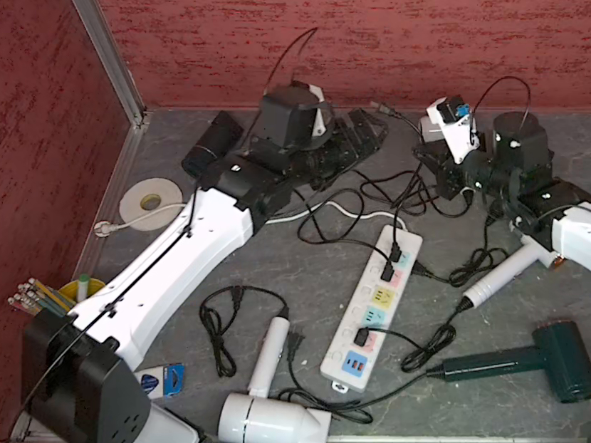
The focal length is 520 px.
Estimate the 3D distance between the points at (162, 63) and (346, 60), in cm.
41.5
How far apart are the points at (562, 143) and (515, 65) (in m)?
0.211
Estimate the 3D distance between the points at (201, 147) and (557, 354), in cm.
78.0
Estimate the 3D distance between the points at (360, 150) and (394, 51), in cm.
49.9
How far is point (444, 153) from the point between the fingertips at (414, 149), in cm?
9.0
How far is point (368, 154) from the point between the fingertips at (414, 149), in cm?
16.6
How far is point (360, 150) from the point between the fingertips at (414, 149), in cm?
16.9
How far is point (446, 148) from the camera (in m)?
0.740
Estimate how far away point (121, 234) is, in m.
1.016
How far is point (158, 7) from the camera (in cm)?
105.0
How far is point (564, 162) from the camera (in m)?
1.141
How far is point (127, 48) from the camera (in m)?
1.130
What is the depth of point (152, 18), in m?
1.068
